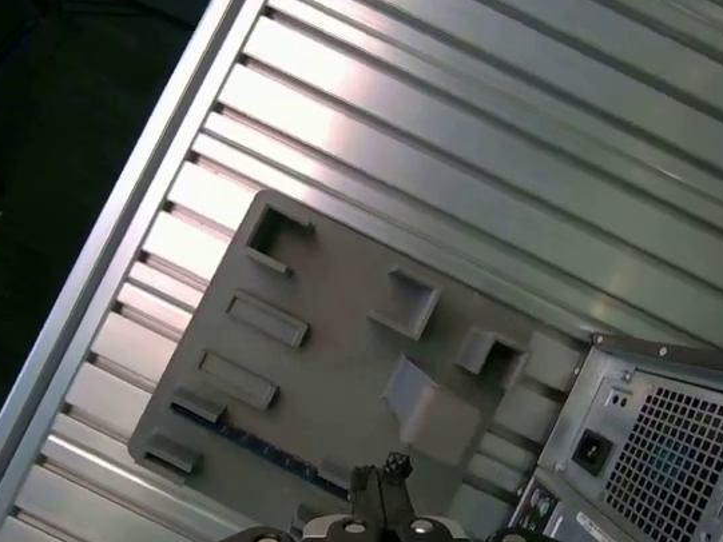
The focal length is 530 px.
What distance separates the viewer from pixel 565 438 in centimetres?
36.6

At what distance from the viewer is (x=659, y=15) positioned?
395mm

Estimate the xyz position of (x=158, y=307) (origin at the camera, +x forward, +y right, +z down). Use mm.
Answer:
(369, -144, 26)

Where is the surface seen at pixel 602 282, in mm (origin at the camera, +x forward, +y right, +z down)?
(386, 173, 8)

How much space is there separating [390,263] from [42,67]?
1.214 m

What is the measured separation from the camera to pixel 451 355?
372 millimetres

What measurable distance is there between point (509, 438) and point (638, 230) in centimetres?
17.7

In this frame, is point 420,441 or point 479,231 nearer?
point 420,441

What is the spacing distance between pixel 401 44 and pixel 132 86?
40.09 inches

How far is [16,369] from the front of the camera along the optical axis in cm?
114.9

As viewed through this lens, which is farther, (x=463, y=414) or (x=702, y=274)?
(x=702, y=274)

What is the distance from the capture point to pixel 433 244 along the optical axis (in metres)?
0.382

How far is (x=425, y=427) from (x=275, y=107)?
25.6cm

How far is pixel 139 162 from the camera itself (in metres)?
0.372

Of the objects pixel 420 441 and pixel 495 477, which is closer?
pixel 420 441

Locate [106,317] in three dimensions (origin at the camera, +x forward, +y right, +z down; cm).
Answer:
(36.7, -18.1, 3.3)

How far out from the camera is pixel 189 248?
37.2 cm

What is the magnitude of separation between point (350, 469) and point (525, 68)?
31.3 centimetres

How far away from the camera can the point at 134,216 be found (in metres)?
0.371

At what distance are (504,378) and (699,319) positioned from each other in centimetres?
16.3

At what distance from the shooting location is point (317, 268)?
1.215ft
